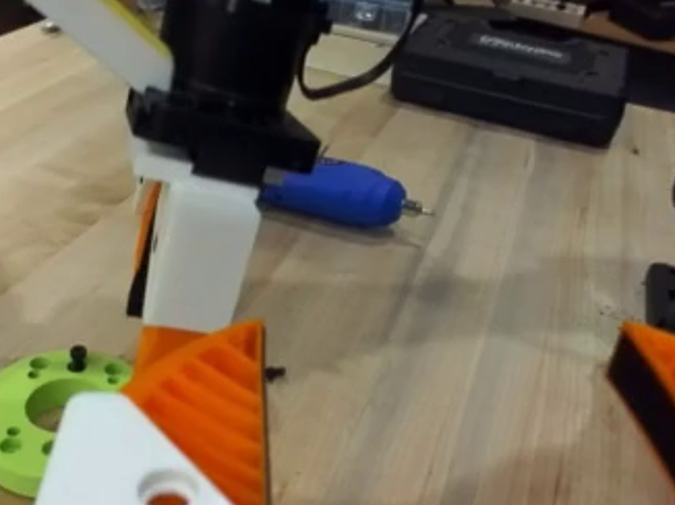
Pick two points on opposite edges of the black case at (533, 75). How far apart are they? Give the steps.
Real size ≈ 22.9 cm
Endpoints: (408, 45), (623, 98)
Size in pixels = √((623 − 408)² + (98 − 45)²) = 221 px
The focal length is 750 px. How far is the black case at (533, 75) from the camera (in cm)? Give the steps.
Depth = focal length × real size ÷ size in pixels = 750 × 22.9 ÷ 221 = 77.7 cm
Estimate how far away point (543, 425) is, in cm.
42.7
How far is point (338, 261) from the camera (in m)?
0.553
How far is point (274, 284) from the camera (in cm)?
51.8
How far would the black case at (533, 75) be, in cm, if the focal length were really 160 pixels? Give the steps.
Depth = focal length × real size ÷ size in pixels = 160 × 22.9 ÷ 221 = 16.6 cm
